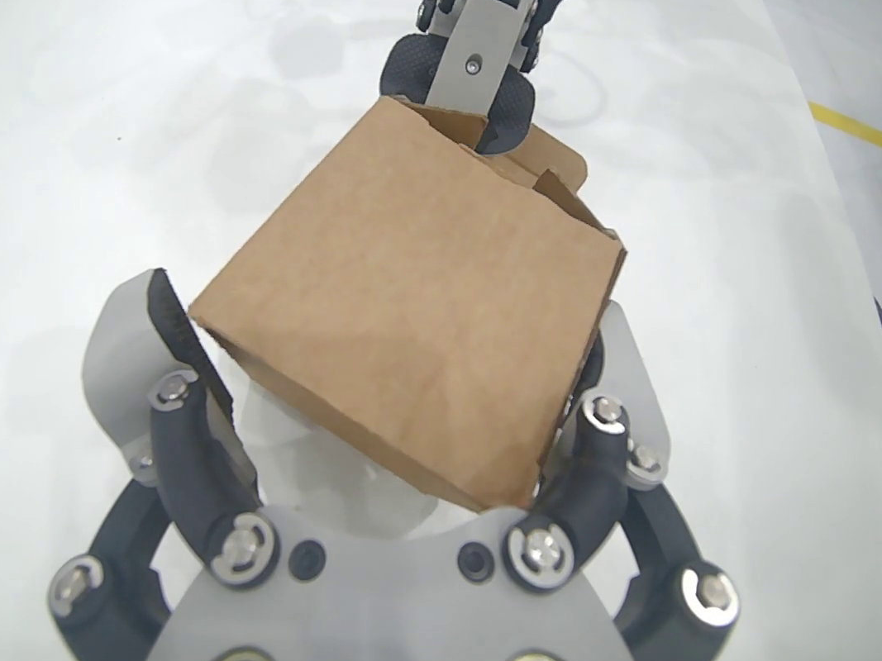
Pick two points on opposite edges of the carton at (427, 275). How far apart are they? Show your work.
Real size ≈ 8.1 cm
Edge pixels: (293, 191), (580, 372)
Size in the image = sqrt((580 - 293)^2 + (372 - 191)^2) = 339 px
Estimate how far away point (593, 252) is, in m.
0.10
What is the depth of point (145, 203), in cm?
17.2
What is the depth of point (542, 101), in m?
0.25
